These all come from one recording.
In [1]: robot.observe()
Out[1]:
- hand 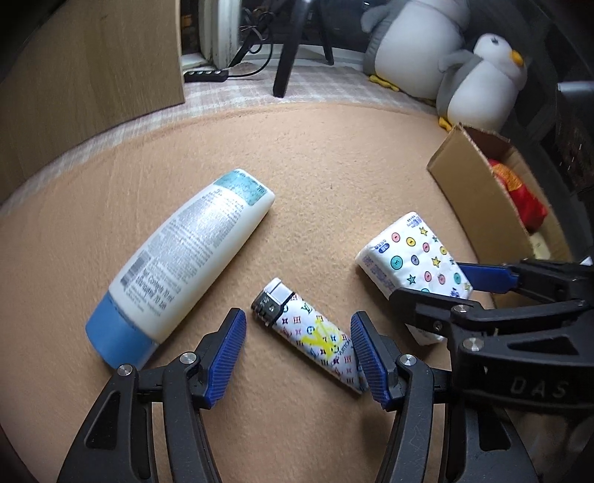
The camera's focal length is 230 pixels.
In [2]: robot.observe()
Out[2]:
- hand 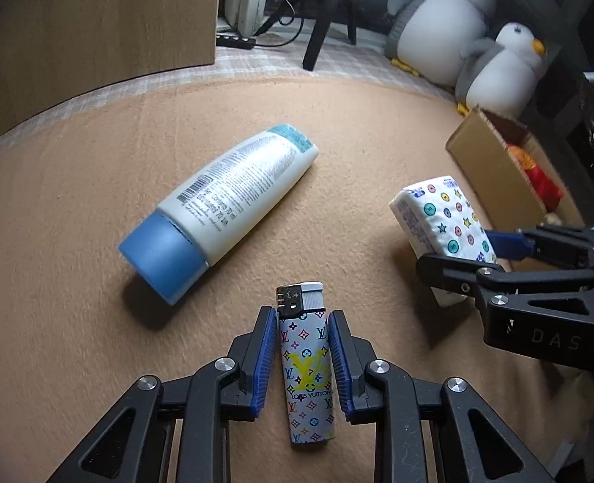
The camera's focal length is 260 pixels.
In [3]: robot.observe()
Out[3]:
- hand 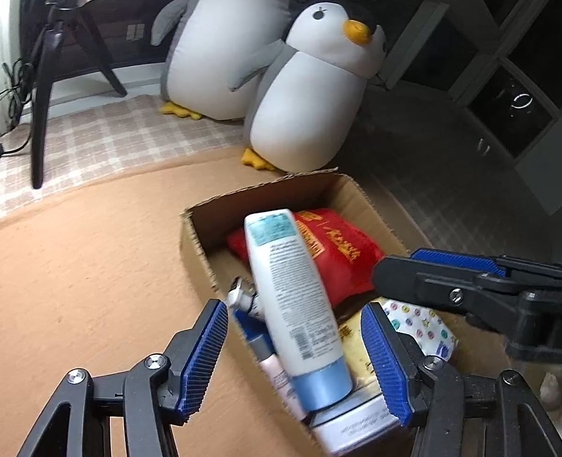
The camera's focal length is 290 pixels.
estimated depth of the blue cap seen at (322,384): 16.8 centimeters
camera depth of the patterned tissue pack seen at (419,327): 19.2 centimeters
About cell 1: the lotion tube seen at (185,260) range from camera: 10.5 centimeters
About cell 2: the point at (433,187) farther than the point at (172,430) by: 8.0 centimeters
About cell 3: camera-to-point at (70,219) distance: 21.5 centimeters
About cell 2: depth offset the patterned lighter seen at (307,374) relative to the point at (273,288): -3.1 centimeters
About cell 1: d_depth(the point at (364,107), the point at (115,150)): 7.6 centimeters
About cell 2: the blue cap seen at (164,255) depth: 10.9 centimeters
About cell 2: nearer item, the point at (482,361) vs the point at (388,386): The point at (388,386)
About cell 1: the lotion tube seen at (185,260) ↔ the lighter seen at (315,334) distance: 7.7 centimeters
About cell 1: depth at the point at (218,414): 9.9 centimeters
